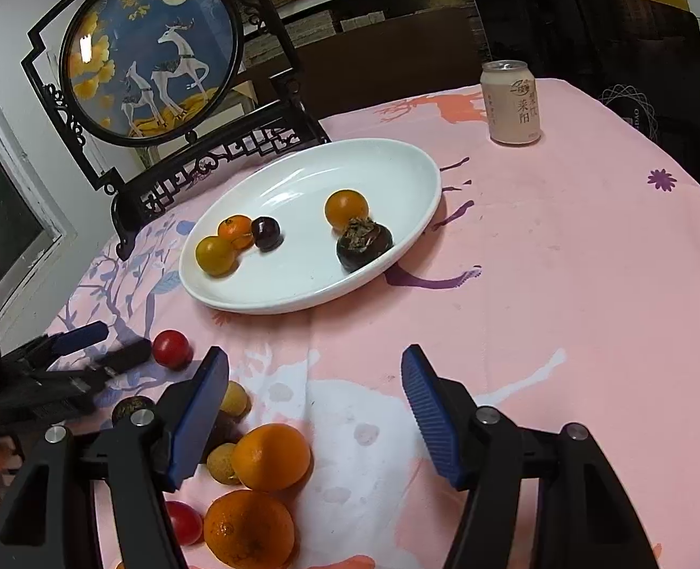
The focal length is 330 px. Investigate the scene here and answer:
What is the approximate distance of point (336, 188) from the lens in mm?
349

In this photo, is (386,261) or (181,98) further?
(181,98)

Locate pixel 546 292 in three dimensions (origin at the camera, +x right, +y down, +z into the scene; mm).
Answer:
(126, 6, 182)

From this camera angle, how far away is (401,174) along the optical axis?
1.026 feet

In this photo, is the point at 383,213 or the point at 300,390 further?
the point at 383,213

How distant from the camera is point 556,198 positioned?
0.767 feet

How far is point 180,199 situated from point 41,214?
3.517 ft

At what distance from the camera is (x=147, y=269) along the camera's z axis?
0.38 m

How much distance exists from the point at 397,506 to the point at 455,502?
0.089 feet

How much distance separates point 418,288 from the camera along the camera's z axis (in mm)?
224

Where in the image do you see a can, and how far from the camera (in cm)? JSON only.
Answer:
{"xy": [509, 103], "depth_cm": 28.0}

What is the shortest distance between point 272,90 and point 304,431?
3.985 feet

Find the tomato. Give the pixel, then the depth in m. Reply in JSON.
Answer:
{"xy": [172, 349], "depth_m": 0.225}

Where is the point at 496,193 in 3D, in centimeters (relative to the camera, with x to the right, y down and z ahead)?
(13.2, -7.8, 26.4)

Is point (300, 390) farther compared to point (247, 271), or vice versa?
point (247, 271)

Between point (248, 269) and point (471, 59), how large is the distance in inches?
40.66

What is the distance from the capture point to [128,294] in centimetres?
35.5

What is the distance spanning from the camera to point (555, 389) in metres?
0.14

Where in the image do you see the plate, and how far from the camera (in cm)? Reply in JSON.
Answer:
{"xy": [407, 170], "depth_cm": 30.5}

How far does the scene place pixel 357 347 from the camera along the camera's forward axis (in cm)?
20.6
